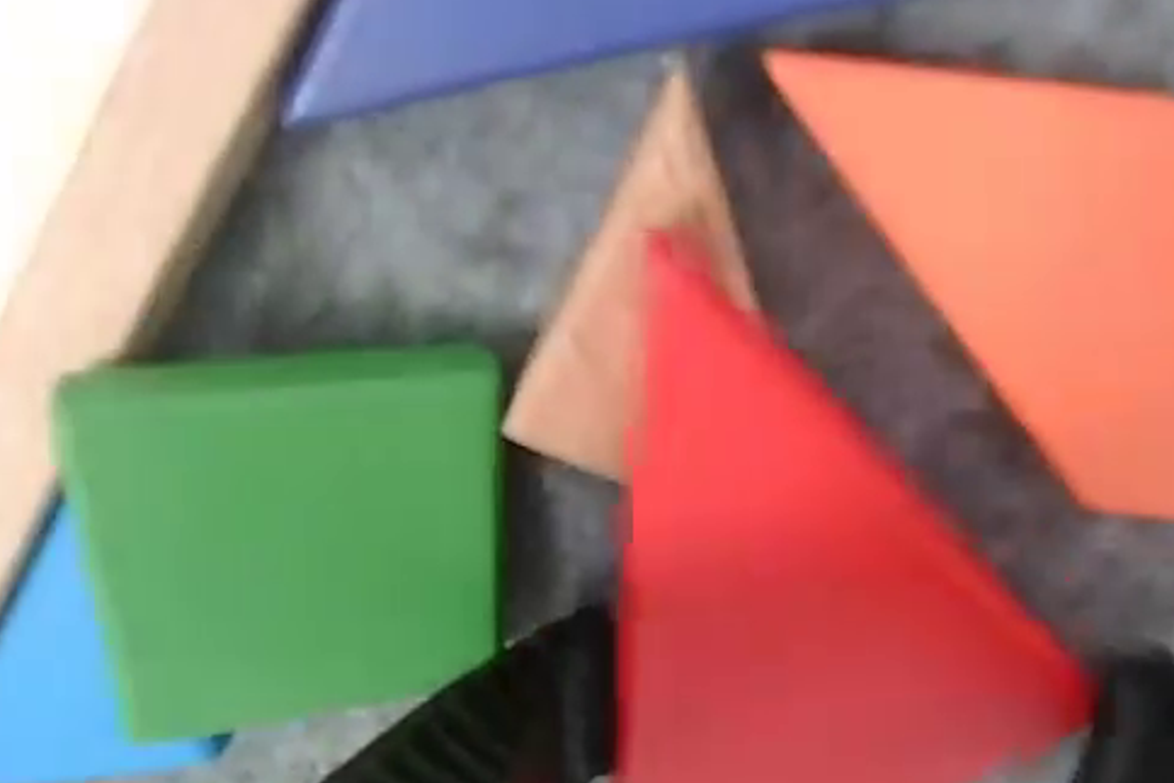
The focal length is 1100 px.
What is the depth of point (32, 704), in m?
0.11
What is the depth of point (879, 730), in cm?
11.2
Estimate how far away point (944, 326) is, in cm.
10.2
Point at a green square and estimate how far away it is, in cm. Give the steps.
Location: (285, 527)
Endpoints: (81, 558), (502, 528)
Apparent size = √((502 - 81)² + (558 - 528)²) = 422 px
Real size ≈ 3.6 cm
Depth = focal length × real size / apparent size = 1100 × 3.6 / 422 = 9.4 cm
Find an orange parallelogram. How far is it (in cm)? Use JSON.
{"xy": [1109, 284], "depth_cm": 9.0}
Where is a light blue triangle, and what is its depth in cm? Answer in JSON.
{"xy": [30, 684], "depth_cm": 11.1}
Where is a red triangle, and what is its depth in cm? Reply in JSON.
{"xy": [794, 587], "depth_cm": 10.4}
